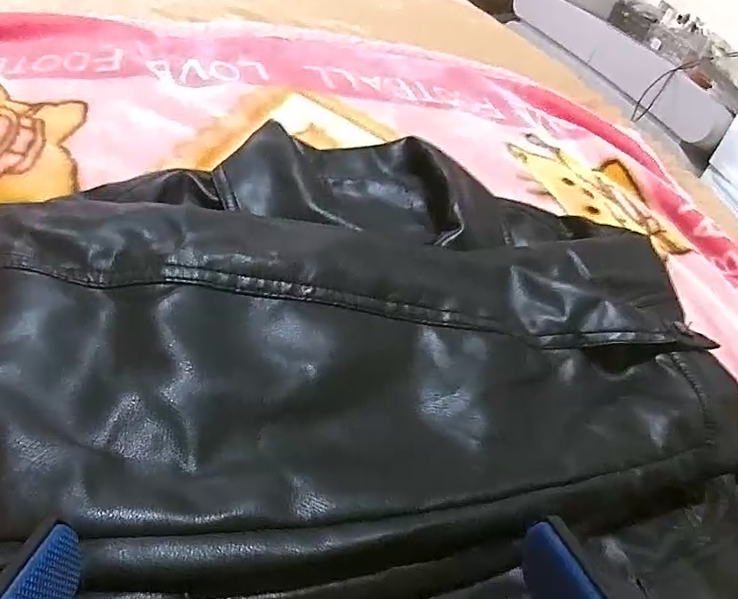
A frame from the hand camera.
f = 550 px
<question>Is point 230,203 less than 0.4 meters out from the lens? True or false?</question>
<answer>true</answer>
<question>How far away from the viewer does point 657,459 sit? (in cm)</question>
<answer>Approximately 23.4 centimeters.</answer>
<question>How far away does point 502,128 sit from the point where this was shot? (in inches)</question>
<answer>About 22.9 inches from the camera.</answer>
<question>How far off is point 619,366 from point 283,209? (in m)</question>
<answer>About 0.205 meters, straight-line.</answer>
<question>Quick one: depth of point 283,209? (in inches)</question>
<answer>11.6 inches.</answer>
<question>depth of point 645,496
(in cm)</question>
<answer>I'd say 23.2 centimeters.</answer>
